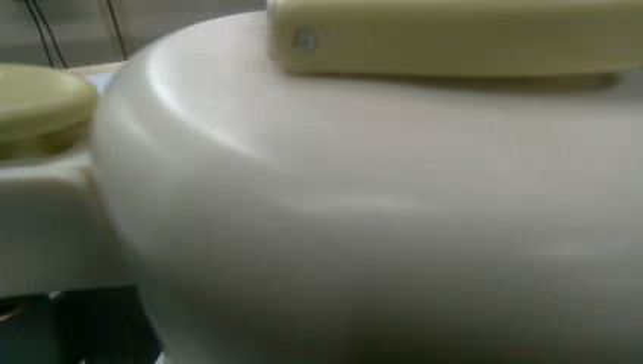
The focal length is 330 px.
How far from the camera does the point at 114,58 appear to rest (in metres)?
1.25

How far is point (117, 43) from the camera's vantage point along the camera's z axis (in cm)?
123.2

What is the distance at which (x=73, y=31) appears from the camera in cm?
112.5

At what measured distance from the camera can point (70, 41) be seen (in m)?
1.14

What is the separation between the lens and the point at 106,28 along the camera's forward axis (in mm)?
1187
